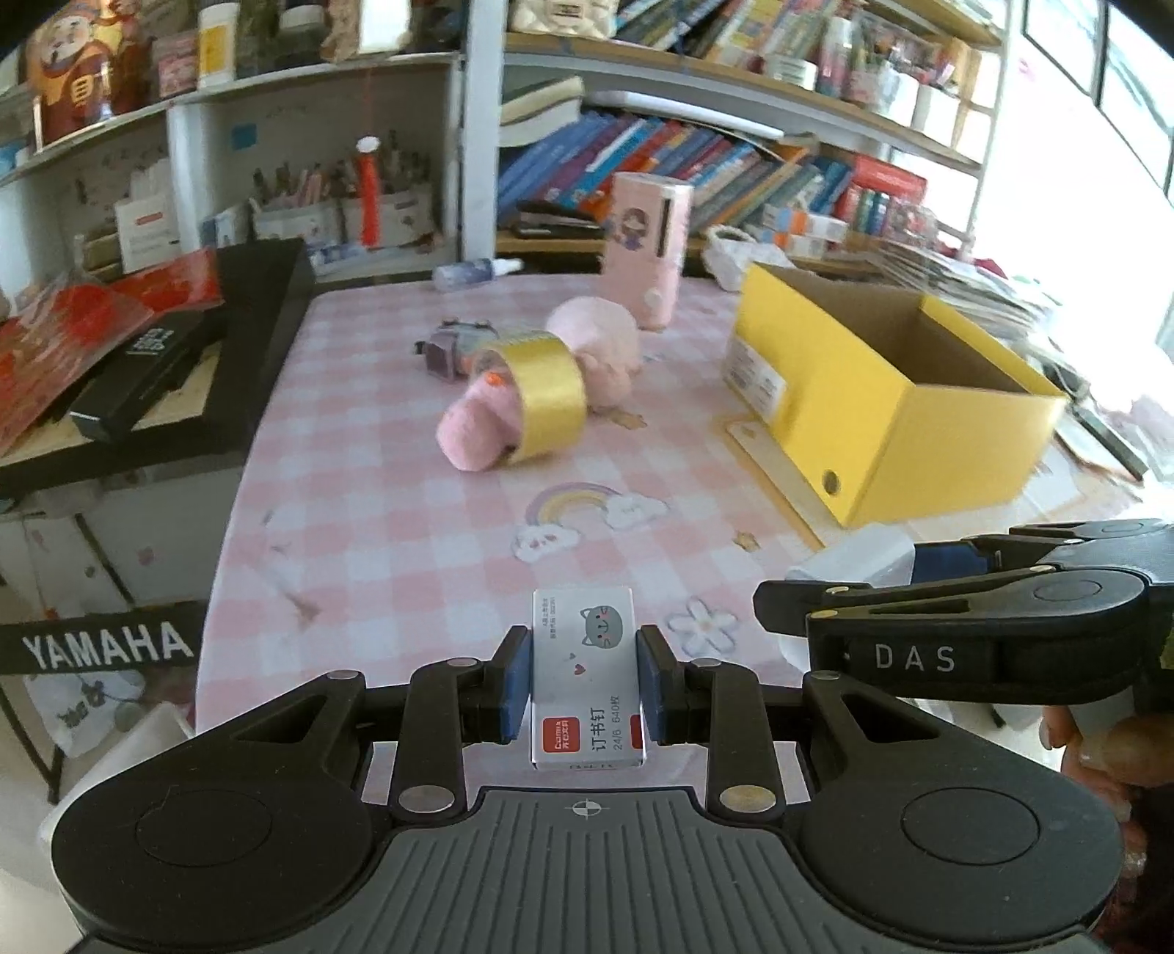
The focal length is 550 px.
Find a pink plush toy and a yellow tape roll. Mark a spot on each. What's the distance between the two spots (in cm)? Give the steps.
Pink plush toy: pixel (475, 432), depth ≈ 34.7 cm
Yellow tape roll: pixel (544, 369), depth ≈ 33.0 cm
Offset in the image plane ≈ 5.9 cm
Depth offset = 34.7 - 33.0 = 1.7 cm
Straight-line distance = sqrt(offset in the image plane^2 + depth offset^2) = sqrt(5.9^2 + 1.7^2) = 6.1 cm
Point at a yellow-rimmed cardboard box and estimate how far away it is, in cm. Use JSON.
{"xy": [899, 409], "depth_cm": 29.6}
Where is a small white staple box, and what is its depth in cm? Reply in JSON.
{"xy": [585, 720], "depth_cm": 12.5}
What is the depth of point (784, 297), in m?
0.400
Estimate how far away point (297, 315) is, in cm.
53.3
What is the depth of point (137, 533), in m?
0.801
